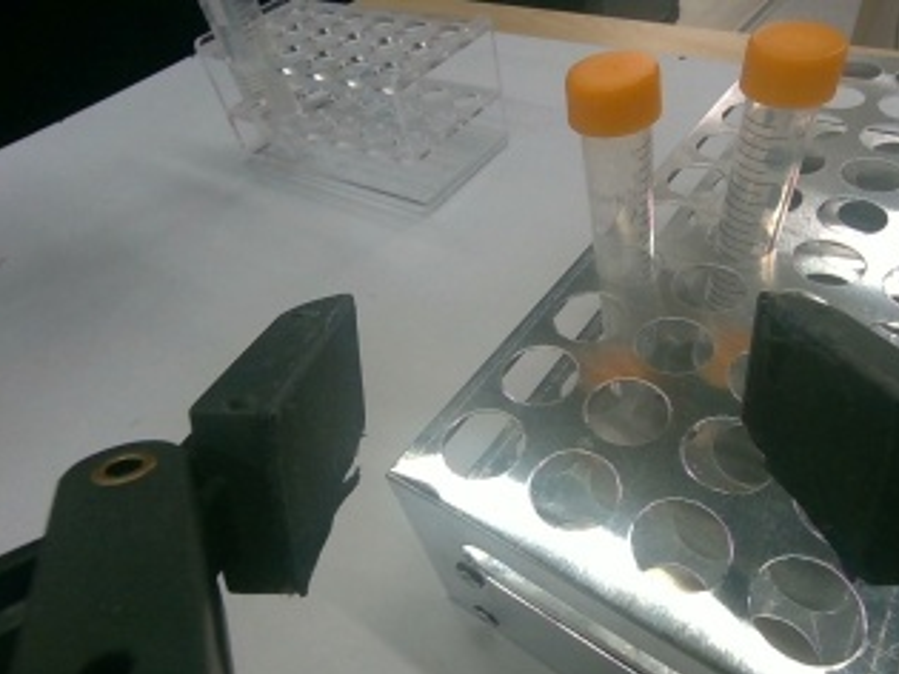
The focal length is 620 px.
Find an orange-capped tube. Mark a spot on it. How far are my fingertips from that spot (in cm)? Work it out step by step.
Where the fingertips would meet: at (559, 390), depth ~ 11.2 cm
Orange-capped tube: at (615, 81), depth ~ 13.2 cm
Ahead = object depth - fingertip depth = 13.2 - 11.2 = 2.0 cm
Right of the fingertips ~ 1.4 cm
Down from the fingertips ~ -6.5 cm
Total distance = sqrt(ahead**2 + right**2 + down**2) = sqrt(2.0**2 + 1.4**2 + (-6.5)**2) = 6.9 cm
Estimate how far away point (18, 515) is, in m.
0.231
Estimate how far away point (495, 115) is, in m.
0.376
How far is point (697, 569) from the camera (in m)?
0.116
